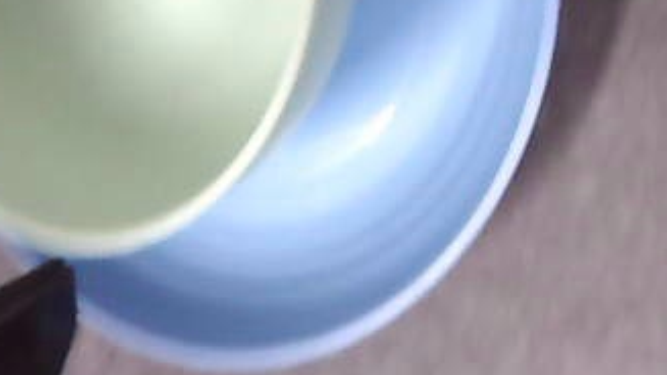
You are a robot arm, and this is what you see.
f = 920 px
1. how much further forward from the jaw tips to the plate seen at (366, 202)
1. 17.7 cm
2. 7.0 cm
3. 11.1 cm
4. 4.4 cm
3. 11.1 cm
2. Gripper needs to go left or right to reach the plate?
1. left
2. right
1. left
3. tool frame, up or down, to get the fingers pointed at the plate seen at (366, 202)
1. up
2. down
2. down
